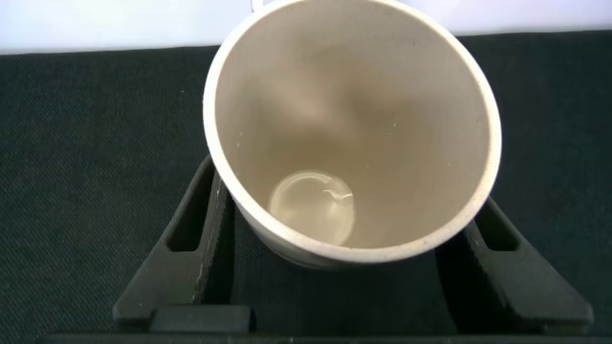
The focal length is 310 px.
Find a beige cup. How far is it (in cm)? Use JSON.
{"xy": [351, 118], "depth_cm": 13.0}
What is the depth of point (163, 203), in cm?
18.4
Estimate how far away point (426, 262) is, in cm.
17.7
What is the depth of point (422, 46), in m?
0.093
